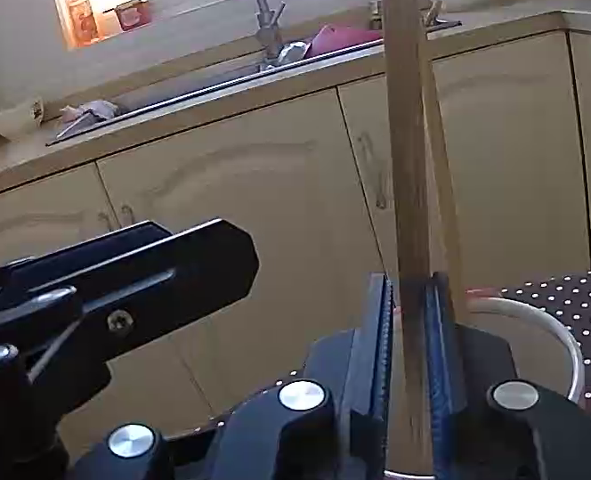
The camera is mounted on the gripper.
Q1. What's the distance from my viewpoint to the spot at column 166, row 65, in m?
A1. 1.319

Q2. Please tell me the depth of the spot at column 262, row 306 as seen from the camera. Give it in m.
A2. 0.991

Q3. Let me check the distance from the spot at column 485, row 348 to the spot at column 75, row 22. Give it in m.
A3. 1.473

Q4. How far does the spot at column 173, row 365 lie from the point of view of this shot, in m?
A4. 1.027

Q5. How far off is the spot at column 310, row 217 from whoever took this picture, in m?
A5. 0.933

